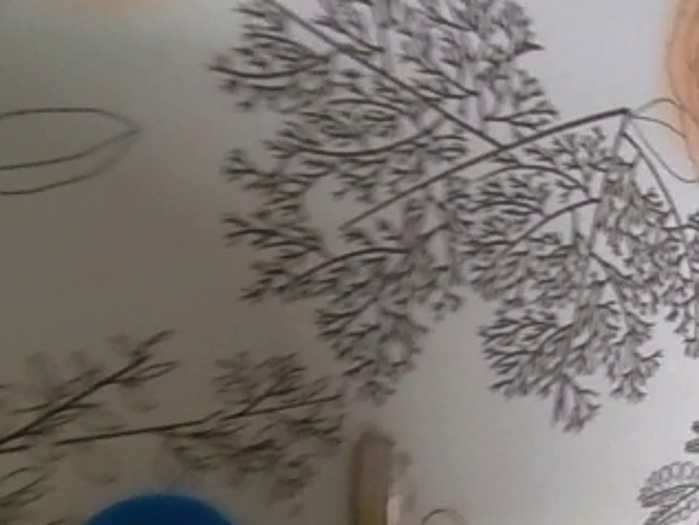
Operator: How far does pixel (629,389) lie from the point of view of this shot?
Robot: ~126 mm
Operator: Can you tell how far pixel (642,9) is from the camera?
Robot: ~130 mm
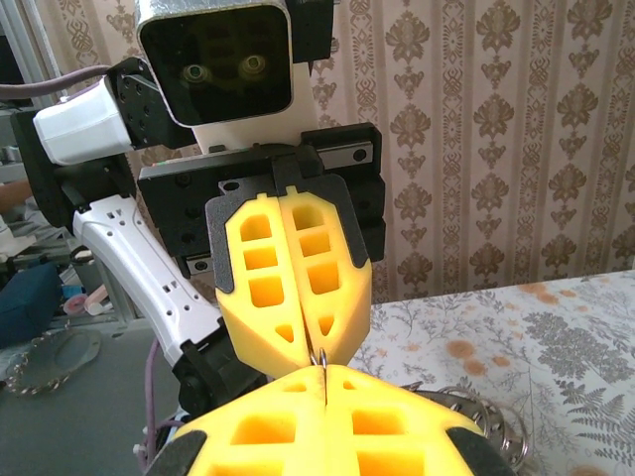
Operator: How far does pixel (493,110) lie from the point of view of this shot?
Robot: ~645 mm
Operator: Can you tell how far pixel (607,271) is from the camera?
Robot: ~776 mm
